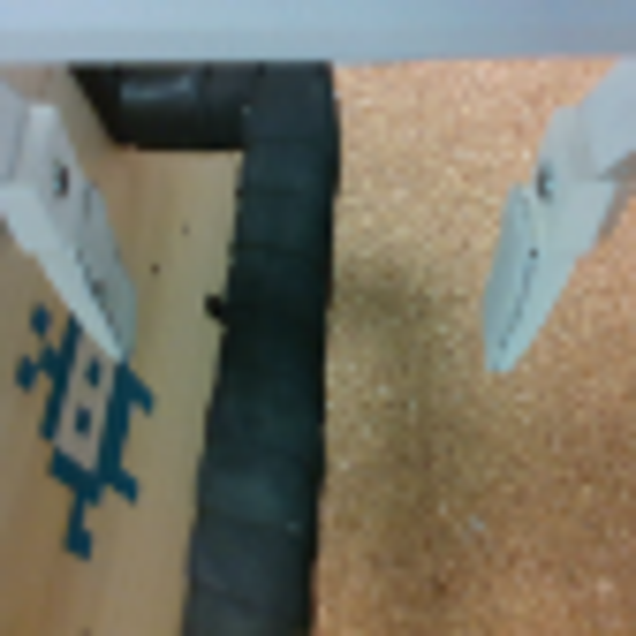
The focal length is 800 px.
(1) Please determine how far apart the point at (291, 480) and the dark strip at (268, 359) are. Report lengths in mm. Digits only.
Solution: 32
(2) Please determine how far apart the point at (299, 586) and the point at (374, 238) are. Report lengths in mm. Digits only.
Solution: 230
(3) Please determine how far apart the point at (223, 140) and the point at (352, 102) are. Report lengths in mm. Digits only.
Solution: 181
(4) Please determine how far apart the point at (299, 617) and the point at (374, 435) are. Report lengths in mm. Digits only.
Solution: 167
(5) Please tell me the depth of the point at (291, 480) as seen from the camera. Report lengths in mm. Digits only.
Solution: 176
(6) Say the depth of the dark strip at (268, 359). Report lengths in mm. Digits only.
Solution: 194
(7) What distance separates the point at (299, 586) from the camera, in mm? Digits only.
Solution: 166
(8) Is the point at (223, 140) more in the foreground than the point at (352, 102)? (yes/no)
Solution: Yes
